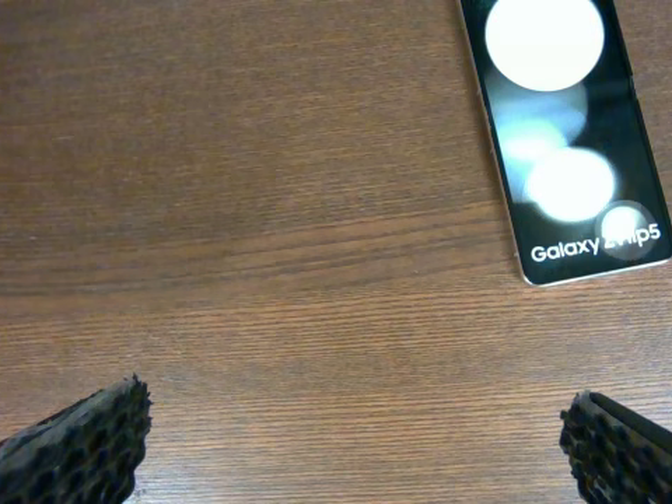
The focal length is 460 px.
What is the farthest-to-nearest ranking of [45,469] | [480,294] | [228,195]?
1. [228,195]
2. [480,294]
3. [45,469]

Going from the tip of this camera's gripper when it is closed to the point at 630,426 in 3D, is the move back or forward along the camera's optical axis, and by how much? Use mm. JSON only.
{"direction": "back", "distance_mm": 19}

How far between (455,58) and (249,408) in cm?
20.0

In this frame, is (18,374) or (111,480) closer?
(111,480)

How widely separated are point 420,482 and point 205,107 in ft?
0.699

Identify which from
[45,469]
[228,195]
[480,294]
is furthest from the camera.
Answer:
[228,195]

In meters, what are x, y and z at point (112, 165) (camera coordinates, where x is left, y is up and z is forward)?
(0.116, 0.045, 0.243)

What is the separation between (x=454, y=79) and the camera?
0.224 meters

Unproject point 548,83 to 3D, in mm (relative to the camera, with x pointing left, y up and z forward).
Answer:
(-102, 81, 211)

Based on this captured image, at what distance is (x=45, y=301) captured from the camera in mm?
240

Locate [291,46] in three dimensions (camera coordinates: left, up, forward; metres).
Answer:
(0.023, 0.106, 0.237)

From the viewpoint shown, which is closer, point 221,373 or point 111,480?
point 111,480

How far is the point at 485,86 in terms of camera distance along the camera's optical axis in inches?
8.47

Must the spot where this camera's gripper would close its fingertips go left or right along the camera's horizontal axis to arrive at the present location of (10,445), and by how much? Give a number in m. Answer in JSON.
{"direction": "left", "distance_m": 0.053}

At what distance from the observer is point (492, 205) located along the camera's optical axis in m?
0.215

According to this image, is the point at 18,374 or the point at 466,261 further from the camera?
the point at 18,374

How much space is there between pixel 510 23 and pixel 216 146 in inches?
6.25

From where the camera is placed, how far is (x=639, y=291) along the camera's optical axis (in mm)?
202

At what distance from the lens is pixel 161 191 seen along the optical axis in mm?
238

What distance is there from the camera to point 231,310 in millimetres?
227

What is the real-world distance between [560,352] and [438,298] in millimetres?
61

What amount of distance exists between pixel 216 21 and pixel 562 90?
0.180m

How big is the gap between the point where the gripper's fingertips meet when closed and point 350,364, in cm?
12.3

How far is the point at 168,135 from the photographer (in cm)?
24.1

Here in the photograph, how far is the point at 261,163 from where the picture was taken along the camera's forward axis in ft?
0.763

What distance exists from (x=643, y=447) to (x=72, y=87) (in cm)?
28.9

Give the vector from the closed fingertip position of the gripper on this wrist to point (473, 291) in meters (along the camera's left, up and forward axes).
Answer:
(-0.060, 0.015, 0.117)
